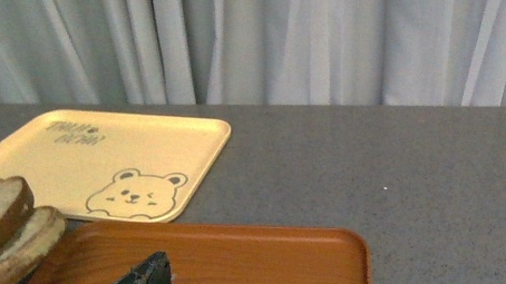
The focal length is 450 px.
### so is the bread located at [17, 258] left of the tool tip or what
Yes

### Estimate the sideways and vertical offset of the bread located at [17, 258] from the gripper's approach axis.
Go 23.8 centimetres to the left and 15.9 centimetres down.

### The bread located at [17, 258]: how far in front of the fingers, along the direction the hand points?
I'd say 17.9 centimetres.

